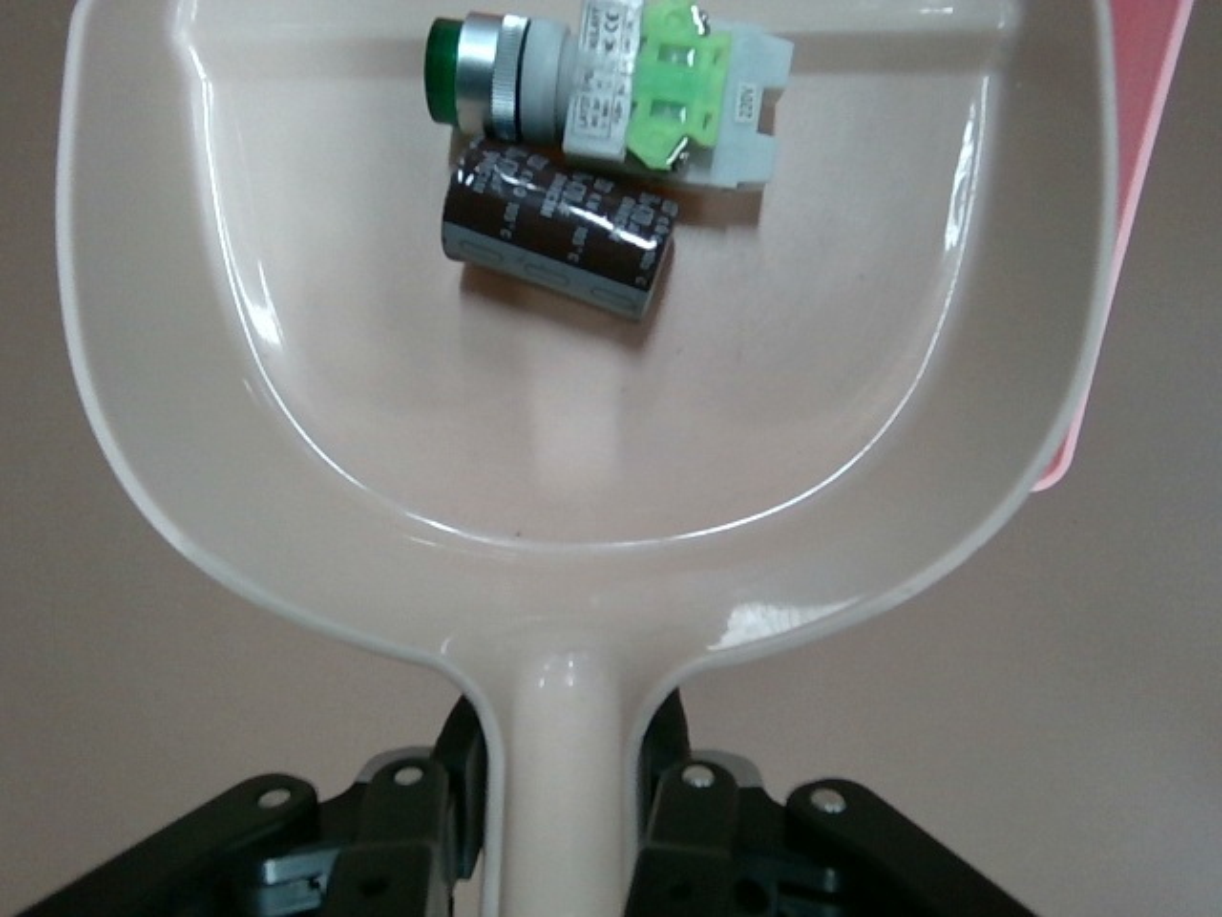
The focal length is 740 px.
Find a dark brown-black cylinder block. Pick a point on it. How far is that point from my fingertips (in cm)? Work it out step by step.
Where the fingertips would meet: pixel (570, 746), depth ≈ 16.4 cm
Dark brown-black cylinder block: pixel (558, 237), depth ≈ 18.4 cm
Ahead = object depth - fingertip depth = 18.4 - 16.4 = 2.0 cm
Right of the fingertips ≈ -0.4 cm
Down from the fingertips ≈ -11.9 cm
Total distance = sqrt(ahead^2 + right^2 + down^2) = sqrt(2.0^2 + (-0.4)^2 + (-11.9)^2) = 12.1 cm
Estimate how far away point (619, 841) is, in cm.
12.7
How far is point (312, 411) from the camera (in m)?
0.198
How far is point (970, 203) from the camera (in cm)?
19.7
